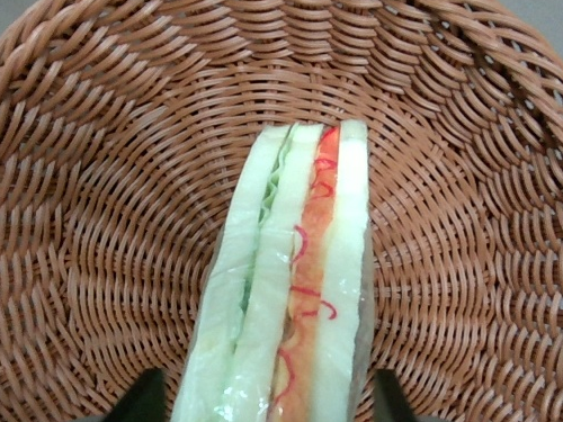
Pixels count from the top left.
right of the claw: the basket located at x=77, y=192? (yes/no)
no

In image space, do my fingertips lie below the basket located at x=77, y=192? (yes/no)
Yes.

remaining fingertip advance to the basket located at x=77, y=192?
About 0.063 m, forward only.

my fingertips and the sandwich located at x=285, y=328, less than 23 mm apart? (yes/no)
no

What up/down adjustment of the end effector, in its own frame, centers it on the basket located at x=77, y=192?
Go 0.068 m up.

